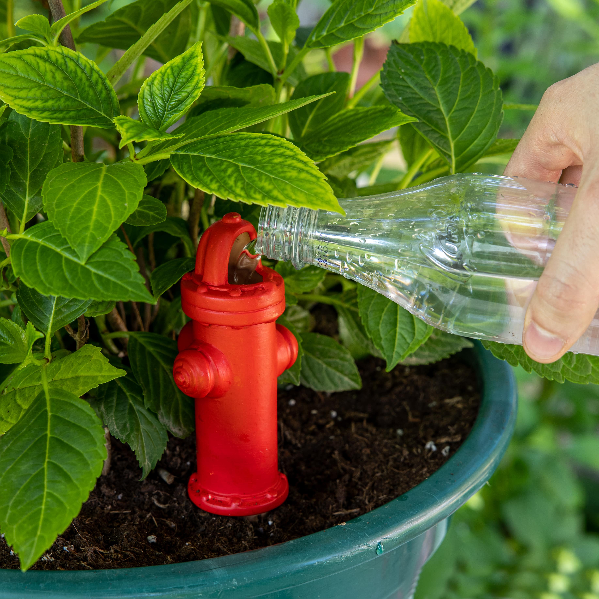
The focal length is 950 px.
Query: Report the depth value at the hydrant base flange seen at (x=238, y=501). [cm] Return JSON.
Result: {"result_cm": 43.0}
Query: Depth to the bottle neck seen at (x=286, y=234), please. [cm] Return JSON.
Result: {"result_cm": 40.2}
Query: how far is the bottle neck seen at (x=286, y=234) from the hydrant base flange seen at (x=238, y=501) in real life
[cm] Return JSON.
Result: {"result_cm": 12.4}
Query: The red fire hydrant seen at (x=233, y=375) — depth? [cm] Return JSON.
Result: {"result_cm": 40.6}
Query: Which is further into the scene, the green leaf seen at (x=230, y=120) or the spot at (x=411, y=244)? Return JSON.
Result: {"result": "spot at (x=411, y=244)"}
Query: Let me check the distance from the green leaf seen at (x=230, y=120) to the red fire hydrant seen at (x=233, y=375). [cm] Return JSON.
Result: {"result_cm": 11.1}
Query: What's the camera depth reading for the hydrant side nozzle seen at (x=202, y=371)? [cm] Return JSON.
Result: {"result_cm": 39.5}
Query: The spot at (x=397, y=80) is how far from the hydrant side nozzle seen at (x=202, y=371)? [cm] Return JSON.
Result: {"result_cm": 17.4}
